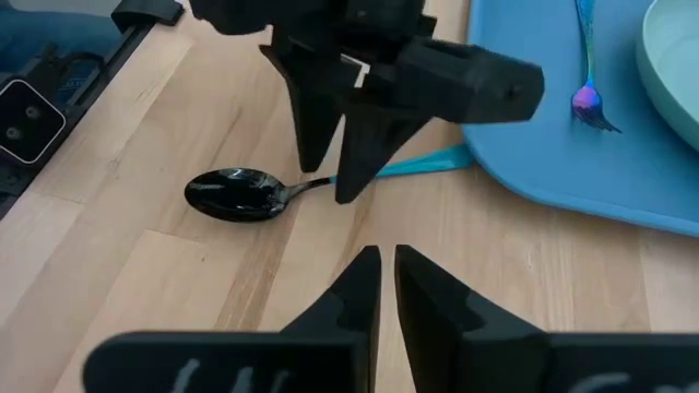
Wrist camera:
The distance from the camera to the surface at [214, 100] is 27.3 centimeters.
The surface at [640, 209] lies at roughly 24.7 centimeters from the camera.
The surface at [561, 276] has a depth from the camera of 22.1 centimeters.
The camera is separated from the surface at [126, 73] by 28.2 centimeters.
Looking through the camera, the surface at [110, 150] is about 24.9 centimeters away.
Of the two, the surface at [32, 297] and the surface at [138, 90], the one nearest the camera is the surface at [32, 297].
